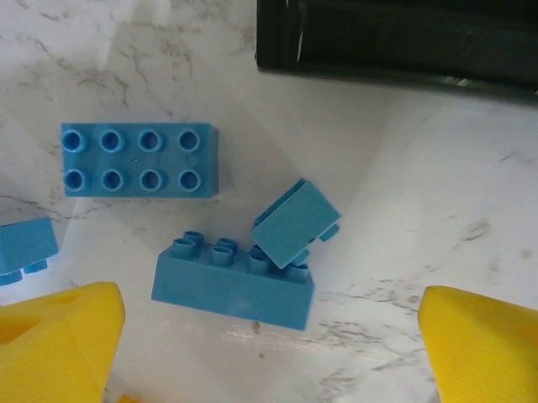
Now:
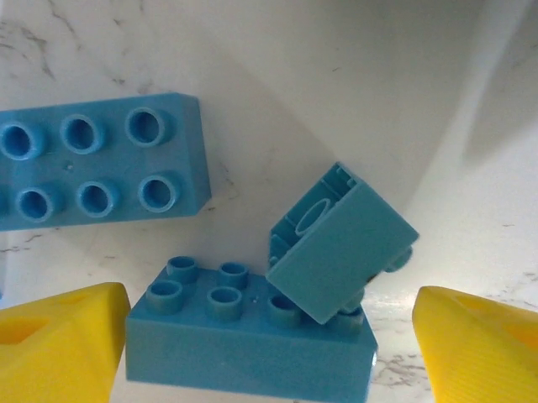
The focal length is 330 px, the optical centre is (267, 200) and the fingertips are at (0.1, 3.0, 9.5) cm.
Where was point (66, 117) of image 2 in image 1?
[143, 130]
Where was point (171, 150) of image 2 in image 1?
[201, 155]
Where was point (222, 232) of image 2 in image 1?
[222, 217]
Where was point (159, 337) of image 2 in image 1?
[177, 269]
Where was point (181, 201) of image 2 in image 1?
[202, 186]
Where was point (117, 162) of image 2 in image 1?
[166, 159]
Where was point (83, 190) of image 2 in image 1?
[143, 174]
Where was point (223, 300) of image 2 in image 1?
[221, 251]
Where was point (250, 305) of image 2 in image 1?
[237, 261]
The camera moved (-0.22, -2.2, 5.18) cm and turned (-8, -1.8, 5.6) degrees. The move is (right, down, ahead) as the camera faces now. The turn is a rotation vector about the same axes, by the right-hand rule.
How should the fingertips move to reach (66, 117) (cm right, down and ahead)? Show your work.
Match in image 1: (143, 130)
Lens distortion: small
Without the rotation = (143, 130) rotated by (8, 1.8, -5.6) degrees = (142, 94)
Disparity in x = 142 − 66 = 76 px
Pixels from centre = 142 − 267 = -125 px
Depth = (focal length × move right − pixels from centre × move ahead) / disparity = (330 × (-0.22) − (-125) × 5.18) / 76 = (-72.6 − (-647.5)) / 76 = 574.9 / 76 = 7.6 cm
Right of the camera = (x − centre x) × depth / focal length = (66 − 267) × 7.6 / 330 = -4.6 cm
Down from the camera = (y − centre y) × depth / focal length = (117 − 200) × 7.6 / 330 = -1.9 cm
From the fingertips = (right, down, depth) − fingertips = (-4.6, -1.9, 7.6) − (0.1, 3.0, 9.5) = (-4.7, -4.9, -1.9) cm
Between the fingers? no
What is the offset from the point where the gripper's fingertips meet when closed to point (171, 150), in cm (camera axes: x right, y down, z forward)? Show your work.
Match in image 1: (201, 155)
Lens distortion: small
Without the rotation = (201, 155) rotated by (8, 1.8, -5.6) degrees = (204, 114)
Disparity in y = 114 − 150 = -36 px
Pixels from centre = 114 − 200 = -86 px
Depth = (focal length × move down − pixels from centre × move ahead) / disparity = (330 × (-2.2) − (-86) × 5.18) / (-36) = (-726 − (-445.48)) / (-36) = -280.52 / (-36) = 7.8 cm
Right of the camera = (x − centre x) × depth / focal length = (171 − 267) × 7.8 / 330 = -2.3 cm
Down from the camera = (y − centre y) × depth / focal length = (150 − 200) × 7.8 / 330 = -1.2 cm
From the fingertips = (right, down, depth) − fingertips = (-2.3, -1.2, 7.8) − (0.1, 3.0, 9.5) = (-2.4, -4.2, -1.7) cm
Between the fingers? no
